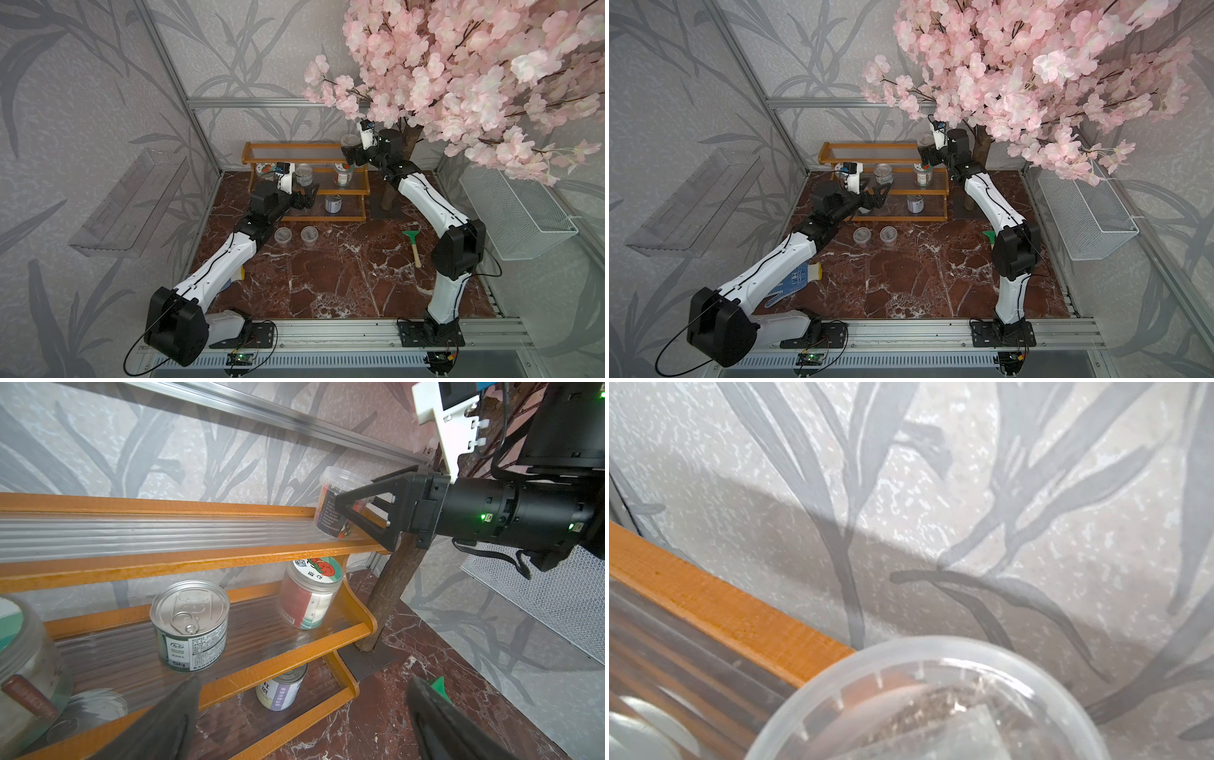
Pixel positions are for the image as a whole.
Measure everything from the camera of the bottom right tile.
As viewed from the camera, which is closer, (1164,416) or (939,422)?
(1164,416)

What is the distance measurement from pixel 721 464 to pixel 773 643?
0.389m

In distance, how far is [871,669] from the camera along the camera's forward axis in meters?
0.100

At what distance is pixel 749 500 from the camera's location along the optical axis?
547 mm

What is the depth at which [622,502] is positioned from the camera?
71.9 centimetres

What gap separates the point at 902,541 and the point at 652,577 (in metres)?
0.234

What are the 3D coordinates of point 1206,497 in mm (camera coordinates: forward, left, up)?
(267, -169, 39)

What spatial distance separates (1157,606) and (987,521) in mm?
135

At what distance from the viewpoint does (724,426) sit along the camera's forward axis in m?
0.500

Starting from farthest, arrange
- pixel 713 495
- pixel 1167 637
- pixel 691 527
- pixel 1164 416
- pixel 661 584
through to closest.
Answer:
pixel 691 527 → pixel 713 495 → pixel 1167 637 → pixel 1164 416 → pixel 661 584

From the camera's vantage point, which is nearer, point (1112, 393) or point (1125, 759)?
point (1112, 393)

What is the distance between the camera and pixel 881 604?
0.511m

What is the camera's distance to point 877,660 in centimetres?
10.0

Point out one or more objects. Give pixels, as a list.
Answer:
- cup [923,743]

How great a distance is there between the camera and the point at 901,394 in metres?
0.357

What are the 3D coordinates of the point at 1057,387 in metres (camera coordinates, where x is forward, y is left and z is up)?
(0.286, -0.087, 0.100)

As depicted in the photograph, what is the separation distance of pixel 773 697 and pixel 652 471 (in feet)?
1.740

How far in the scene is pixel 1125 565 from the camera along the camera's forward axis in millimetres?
322
